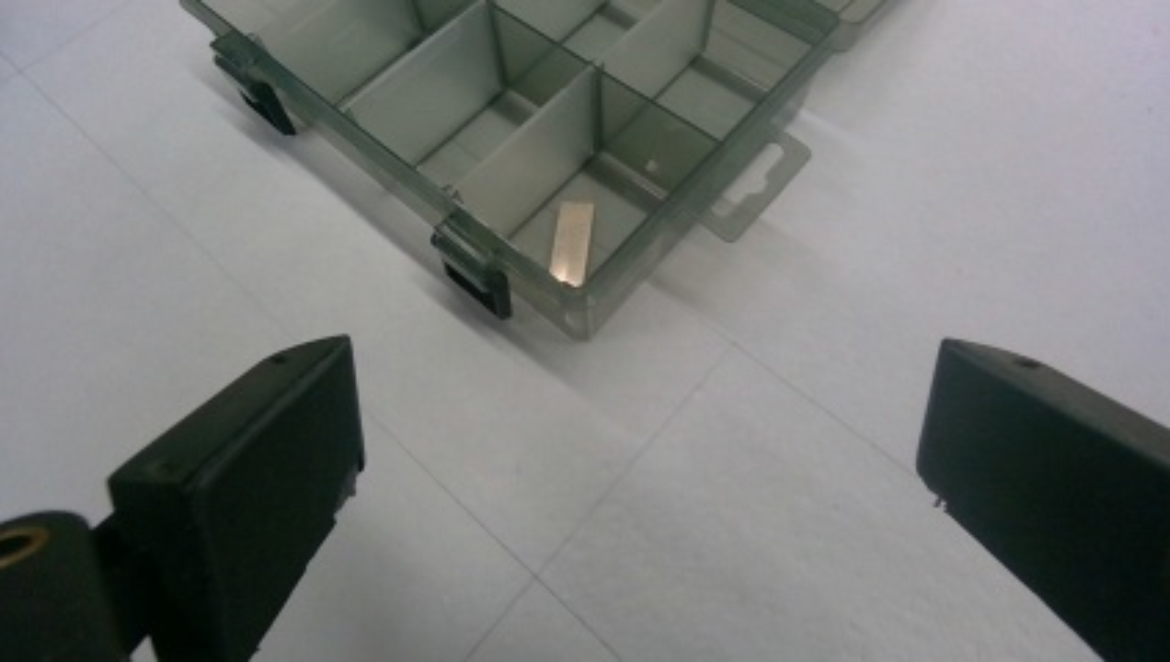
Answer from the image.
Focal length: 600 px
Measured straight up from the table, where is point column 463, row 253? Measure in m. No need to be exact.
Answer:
0.03 metres
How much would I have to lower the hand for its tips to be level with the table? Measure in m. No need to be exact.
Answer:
0.07 metres
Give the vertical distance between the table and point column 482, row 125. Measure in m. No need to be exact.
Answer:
0.00 metres
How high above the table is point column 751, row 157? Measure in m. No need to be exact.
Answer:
0.03 metres
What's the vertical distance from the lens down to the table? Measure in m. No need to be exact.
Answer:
0.18 metres
